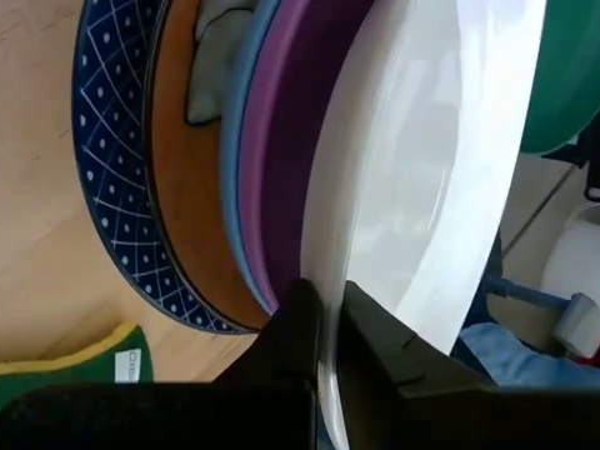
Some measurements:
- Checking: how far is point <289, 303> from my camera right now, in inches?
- The depth is 3 in.
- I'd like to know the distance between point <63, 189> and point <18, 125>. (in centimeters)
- Somewhere around 3 cm.
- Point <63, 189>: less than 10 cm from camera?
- no
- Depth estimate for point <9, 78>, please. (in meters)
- 0.15 m.
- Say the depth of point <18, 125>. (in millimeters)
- Around 152 mm.
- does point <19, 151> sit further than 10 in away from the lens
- no
